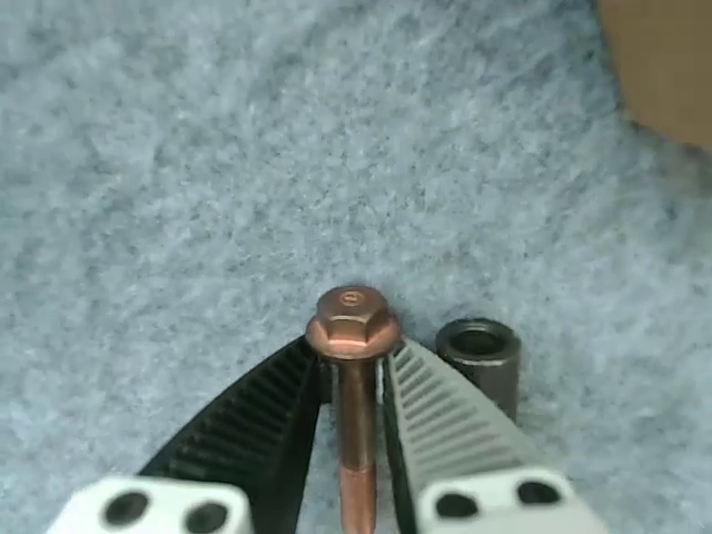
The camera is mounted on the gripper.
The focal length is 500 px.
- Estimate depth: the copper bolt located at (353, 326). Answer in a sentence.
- Along the camera's viewing axis, the copper bolt located at (353, 326) is 4.2 in out.
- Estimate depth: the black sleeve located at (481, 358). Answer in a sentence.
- Along the camera's viewing axis, the black sleeve located at (481, 358) is 4.2 in out.
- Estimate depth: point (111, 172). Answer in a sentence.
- Along the camera's viewing axis, point (111, 172) is 4.2 in out.
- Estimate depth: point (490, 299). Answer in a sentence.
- Along the camera's viewing axis, point (490, 299) is 4.4 in out.
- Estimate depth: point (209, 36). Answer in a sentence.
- Along the camera's viewing axis, point (209, 36) is 3.7 in out.
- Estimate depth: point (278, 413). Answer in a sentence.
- Along the camera's viewing axis, point (278, 413) is 3.8 in out.
